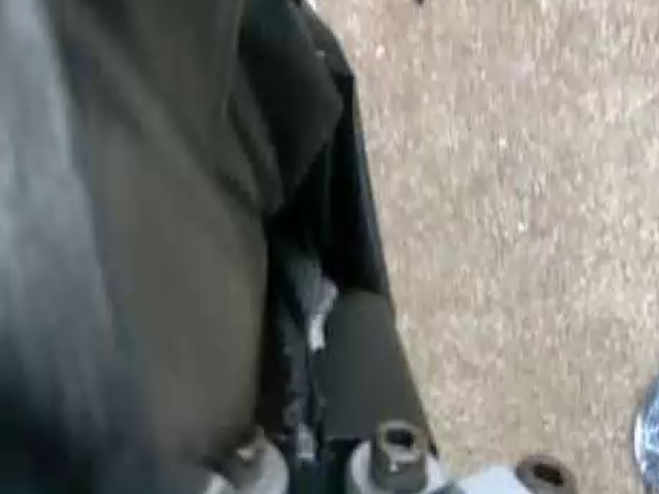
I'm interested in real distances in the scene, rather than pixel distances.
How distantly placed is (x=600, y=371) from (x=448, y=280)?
0.074m

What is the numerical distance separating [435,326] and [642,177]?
10.6 centimetres

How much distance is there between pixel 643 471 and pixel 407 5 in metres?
0.198

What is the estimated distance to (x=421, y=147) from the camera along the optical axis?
0.360 meters

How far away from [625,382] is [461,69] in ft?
0.437

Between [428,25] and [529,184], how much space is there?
0.254ft

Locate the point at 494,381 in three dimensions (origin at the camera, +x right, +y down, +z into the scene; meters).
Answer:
(0.077, 0.048, 0.347)

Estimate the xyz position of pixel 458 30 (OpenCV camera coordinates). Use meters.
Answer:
(0.063, -0.081, 0.360)

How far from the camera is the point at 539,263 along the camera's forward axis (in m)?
0.347

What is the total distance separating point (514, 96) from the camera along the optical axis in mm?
353

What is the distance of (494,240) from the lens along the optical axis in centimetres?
35.1

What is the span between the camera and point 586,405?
340mm

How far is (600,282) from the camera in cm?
34.2

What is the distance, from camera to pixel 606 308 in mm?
341

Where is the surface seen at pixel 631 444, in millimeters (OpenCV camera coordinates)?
(134, 67, 335)

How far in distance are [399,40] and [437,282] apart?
94 mm

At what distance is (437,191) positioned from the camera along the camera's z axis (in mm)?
357

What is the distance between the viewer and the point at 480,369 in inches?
13.71
